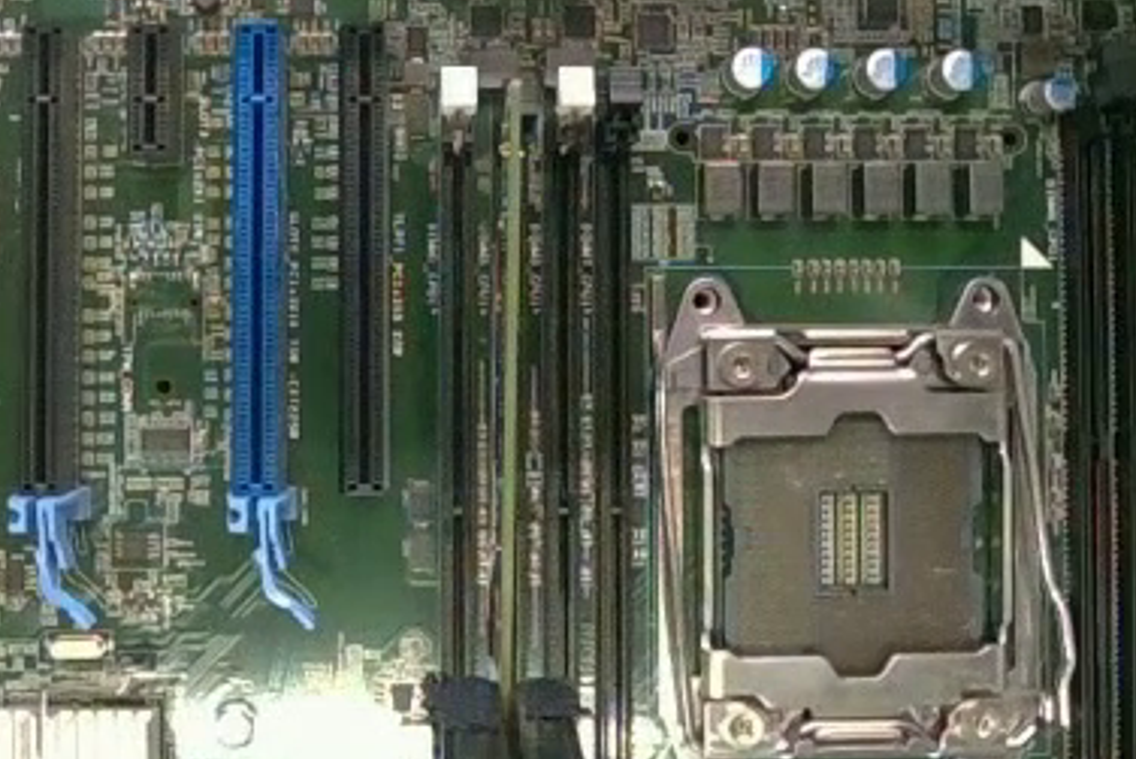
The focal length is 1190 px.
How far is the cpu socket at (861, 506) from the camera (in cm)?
23.0
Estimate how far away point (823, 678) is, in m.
0.23
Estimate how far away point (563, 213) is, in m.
0.23
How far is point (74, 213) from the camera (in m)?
0.24
